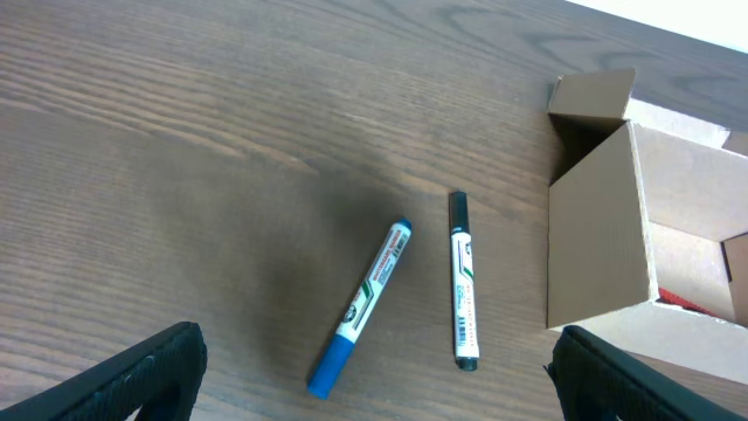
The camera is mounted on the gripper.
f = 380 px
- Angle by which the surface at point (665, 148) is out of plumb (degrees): 4
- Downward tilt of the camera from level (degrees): 62
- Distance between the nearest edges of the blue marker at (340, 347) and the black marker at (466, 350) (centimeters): 3.4
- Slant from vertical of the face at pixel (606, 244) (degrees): 1
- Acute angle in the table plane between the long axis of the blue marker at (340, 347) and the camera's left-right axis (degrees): 63
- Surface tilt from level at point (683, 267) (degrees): 0
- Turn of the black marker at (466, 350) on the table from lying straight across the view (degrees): 87
